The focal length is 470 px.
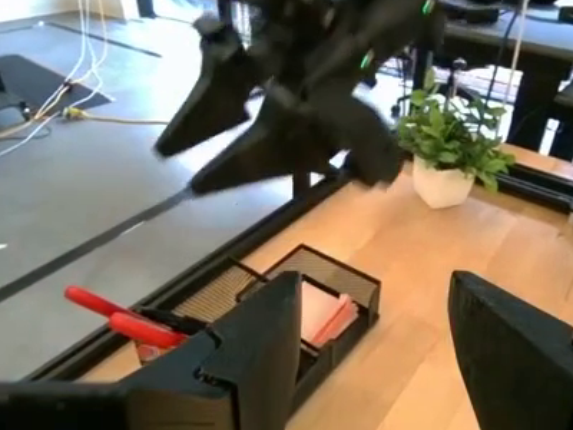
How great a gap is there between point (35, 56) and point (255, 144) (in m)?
4.359

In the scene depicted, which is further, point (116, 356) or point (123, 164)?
point (123, 164)

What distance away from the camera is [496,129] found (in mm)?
603

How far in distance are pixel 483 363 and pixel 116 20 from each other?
5557 mm

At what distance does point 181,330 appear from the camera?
0.359m

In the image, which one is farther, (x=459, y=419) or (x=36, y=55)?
(x=36, y=55)

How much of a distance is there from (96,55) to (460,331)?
444.5 centimetres

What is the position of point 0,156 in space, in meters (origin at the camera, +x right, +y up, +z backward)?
(-1.504, 0.308, -2.607)

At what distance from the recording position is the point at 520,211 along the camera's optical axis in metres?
0.634

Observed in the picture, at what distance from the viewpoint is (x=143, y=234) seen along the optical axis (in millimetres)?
2025

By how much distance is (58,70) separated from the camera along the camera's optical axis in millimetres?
3643

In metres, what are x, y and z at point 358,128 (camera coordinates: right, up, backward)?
(0.040, 0.047, -0.249)

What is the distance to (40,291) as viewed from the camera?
174.0 cm

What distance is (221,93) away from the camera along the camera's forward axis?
31.8cm

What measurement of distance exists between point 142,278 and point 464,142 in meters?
1.473

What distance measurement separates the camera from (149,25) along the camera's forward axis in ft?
15.886

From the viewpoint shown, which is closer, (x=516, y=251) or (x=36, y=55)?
(x=516, y=251)

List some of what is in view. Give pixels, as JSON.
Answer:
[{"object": "organizer", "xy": [317, 297]}]
